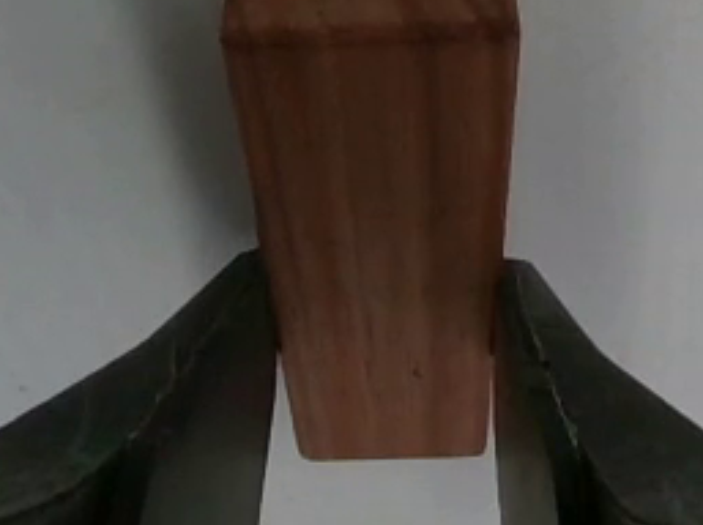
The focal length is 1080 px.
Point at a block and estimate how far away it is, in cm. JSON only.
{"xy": [367, 56], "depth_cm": 10.4}
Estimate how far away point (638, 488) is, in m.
0.071
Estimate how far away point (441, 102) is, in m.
0.108
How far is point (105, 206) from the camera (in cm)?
14.0
